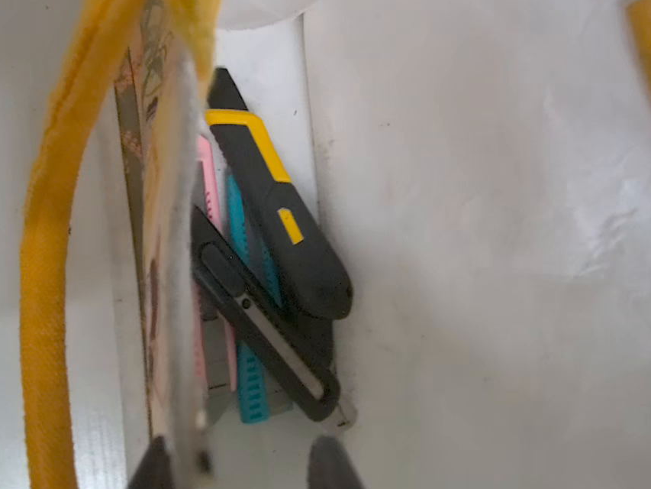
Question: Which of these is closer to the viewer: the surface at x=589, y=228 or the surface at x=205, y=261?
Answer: surface at x=589, y=228

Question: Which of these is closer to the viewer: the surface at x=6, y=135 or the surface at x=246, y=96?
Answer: surface at x=6, y=135

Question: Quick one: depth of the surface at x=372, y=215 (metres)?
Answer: 0.29

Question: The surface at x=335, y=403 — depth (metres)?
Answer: 0.30

